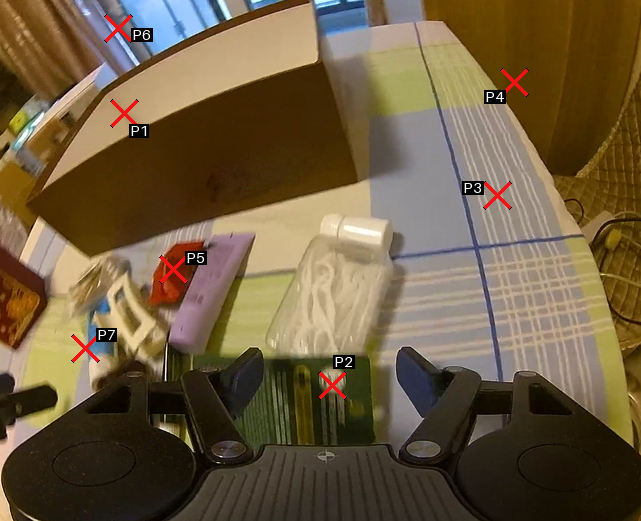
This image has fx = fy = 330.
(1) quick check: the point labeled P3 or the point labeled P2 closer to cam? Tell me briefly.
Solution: The point labeled P2 is nearer the lens.
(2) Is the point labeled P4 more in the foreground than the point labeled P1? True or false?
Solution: False
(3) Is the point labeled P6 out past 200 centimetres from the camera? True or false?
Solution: False
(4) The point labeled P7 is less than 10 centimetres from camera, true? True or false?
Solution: False
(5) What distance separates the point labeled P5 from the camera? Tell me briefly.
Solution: Its depth is about 25.8 centimetres.
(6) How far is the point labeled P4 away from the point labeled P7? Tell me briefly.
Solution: Straight line: 81.2 centimetres.
